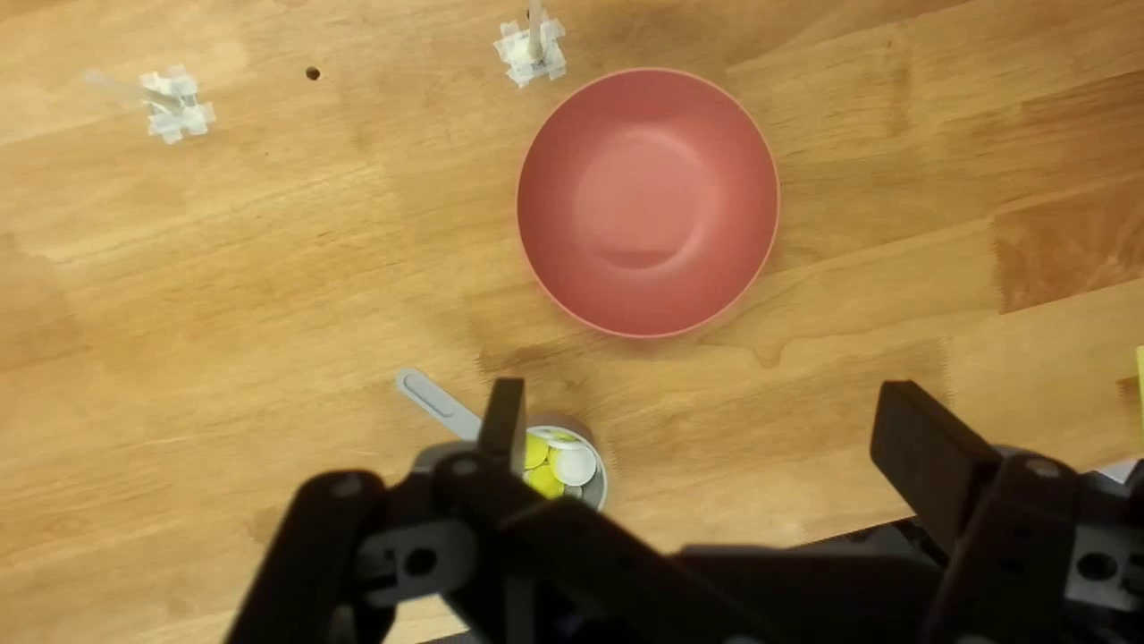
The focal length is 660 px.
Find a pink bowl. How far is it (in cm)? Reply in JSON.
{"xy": [649, 180], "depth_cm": 47.1}
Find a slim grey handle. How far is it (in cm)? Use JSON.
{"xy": [418, 387], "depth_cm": 44.4}
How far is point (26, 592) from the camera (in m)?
0.52
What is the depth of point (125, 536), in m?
0.51
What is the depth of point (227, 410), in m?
0.50
